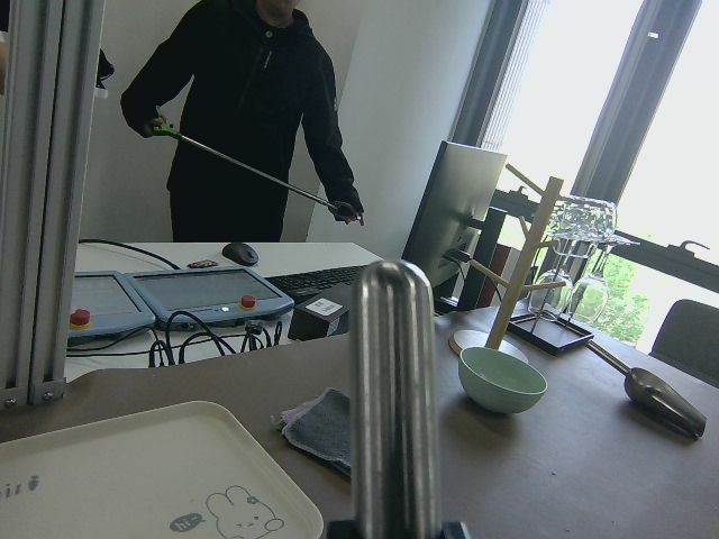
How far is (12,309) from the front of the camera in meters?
0.48

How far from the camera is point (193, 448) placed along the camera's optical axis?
528mm

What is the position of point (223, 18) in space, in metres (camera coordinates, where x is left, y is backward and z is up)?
(0.360, -1.373, 0.669)

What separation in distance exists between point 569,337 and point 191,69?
3.935 ft

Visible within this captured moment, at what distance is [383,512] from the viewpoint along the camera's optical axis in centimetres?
11.4

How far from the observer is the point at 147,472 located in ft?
1.58

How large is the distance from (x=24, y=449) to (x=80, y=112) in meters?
0.30

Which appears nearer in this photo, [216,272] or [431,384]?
[431,384]

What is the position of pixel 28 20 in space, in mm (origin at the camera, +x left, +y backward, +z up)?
(266, -416, 202)

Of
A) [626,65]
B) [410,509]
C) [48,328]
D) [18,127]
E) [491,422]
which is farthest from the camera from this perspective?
[626,65]

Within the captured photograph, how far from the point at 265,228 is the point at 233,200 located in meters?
0.15

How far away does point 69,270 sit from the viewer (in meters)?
0.50

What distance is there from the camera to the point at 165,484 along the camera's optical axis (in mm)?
475

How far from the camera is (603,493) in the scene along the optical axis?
2.119 feet

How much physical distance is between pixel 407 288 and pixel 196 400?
539mm

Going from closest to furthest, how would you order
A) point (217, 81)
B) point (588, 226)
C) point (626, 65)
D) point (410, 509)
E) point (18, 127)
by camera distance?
point (410, 509) → point (18, 127) → point (588, 226) → point (626, 65) → point (217, 81)

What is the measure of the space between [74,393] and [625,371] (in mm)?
888

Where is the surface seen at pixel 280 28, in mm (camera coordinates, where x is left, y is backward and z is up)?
(219, -1436, 671)

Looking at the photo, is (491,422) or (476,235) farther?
(476,235)

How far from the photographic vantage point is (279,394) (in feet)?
2.17

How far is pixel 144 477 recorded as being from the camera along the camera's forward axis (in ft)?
1.56

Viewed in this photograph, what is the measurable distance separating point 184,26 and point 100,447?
4.076 feet

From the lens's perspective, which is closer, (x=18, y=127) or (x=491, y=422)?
(x=18, y=127)
